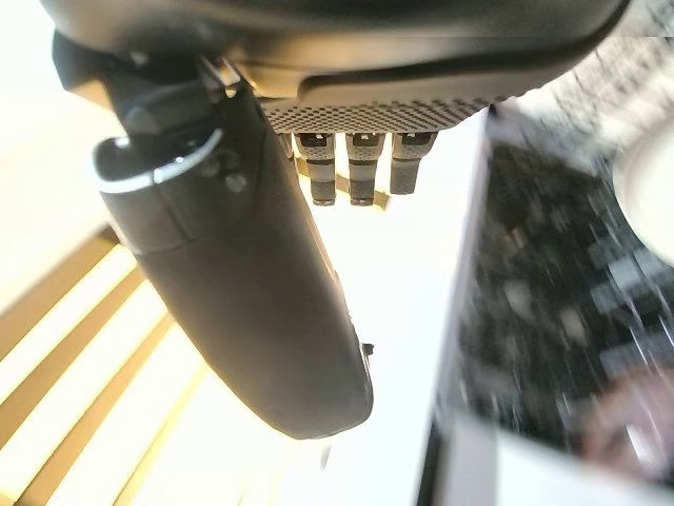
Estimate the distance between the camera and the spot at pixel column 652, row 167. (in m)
0.339 metres.
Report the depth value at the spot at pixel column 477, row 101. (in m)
0.066 metres.
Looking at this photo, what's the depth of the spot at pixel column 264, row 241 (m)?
0.059 metres.
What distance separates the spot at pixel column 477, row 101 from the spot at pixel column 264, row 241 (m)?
0.052 metres.
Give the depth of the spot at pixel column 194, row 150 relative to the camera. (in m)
0.049 metres.
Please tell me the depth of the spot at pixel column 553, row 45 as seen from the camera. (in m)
0.048 metres.
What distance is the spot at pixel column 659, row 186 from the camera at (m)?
0.339 metres.
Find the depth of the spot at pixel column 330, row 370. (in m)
0.083 metres.
